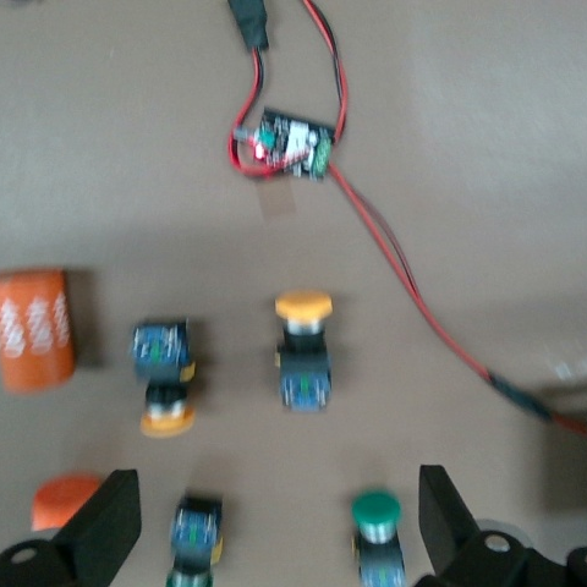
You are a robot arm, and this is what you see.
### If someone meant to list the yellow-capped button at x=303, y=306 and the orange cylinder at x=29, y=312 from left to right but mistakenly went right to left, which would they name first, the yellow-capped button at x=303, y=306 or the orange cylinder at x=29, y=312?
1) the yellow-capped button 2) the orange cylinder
1)

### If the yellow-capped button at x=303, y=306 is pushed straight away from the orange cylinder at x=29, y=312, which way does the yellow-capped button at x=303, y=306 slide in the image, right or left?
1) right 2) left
1)

